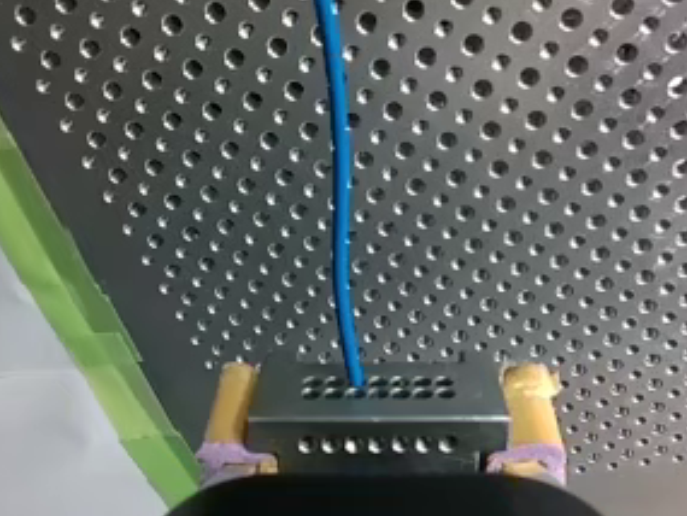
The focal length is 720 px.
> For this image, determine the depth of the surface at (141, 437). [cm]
Somewhere near 48.5 centimetres.
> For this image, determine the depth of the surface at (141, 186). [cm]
Somewhere near 36.6 centimetres.
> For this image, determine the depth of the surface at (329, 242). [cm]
Somewhere near 37.3 centimetres.
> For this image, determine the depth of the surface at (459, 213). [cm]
Somewhere near 35.8 centimetres.
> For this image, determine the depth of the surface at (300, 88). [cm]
Somewhere near 33.1 centimetres.
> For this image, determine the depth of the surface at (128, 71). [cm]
Somewhere near 32.9 centimetres.
